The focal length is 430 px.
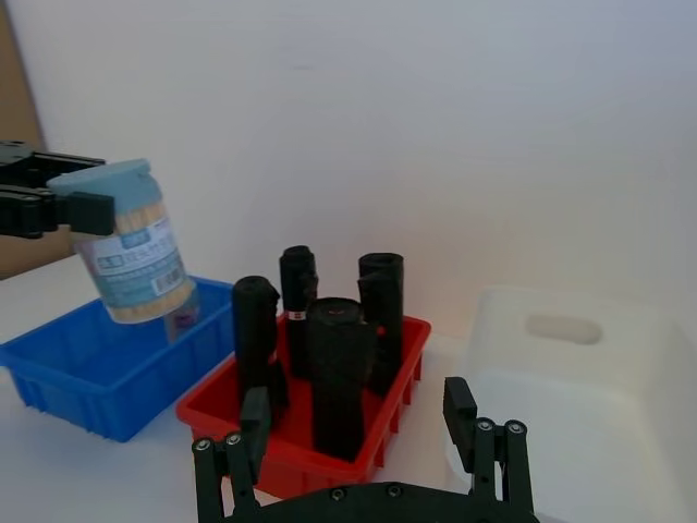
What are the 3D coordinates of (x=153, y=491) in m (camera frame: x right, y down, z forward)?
(-0.173, 0.205, 0.379)

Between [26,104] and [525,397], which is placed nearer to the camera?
[525,397]

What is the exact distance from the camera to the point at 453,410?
0.497 feet

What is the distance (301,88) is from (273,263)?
0.890 feet

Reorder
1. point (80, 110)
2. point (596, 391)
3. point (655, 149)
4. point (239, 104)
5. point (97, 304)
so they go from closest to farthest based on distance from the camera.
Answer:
point (655, 149)
point (596, 391)
point (97, 304)
point (239, 104)
point (80, 110)

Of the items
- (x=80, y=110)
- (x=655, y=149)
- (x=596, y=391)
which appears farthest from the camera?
(x=80, y=110)

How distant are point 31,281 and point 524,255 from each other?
830 millimetres

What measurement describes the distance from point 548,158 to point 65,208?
460 mm

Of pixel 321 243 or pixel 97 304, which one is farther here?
pixel 321 243

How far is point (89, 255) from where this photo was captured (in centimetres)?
21.6

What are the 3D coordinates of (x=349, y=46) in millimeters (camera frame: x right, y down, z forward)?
(2, -266, 525)

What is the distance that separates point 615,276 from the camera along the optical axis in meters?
0.490

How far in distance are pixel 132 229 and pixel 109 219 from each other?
1.4 centimetres

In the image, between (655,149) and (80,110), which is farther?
(80,110)

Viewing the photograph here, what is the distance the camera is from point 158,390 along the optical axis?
454 millimetres

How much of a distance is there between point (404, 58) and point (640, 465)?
0.486m

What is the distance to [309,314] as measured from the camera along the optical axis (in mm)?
341

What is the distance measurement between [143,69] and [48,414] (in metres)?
0.508

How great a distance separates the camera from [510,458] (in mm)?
135

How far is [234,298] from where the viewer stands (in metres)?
0.377

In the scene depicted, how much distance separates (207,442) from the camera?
14.0cm

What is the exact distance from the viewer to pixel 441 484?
385mm

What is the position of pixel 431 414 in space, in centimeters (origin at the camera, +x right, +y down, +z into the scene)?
(9.2, 16.5, 46.3)
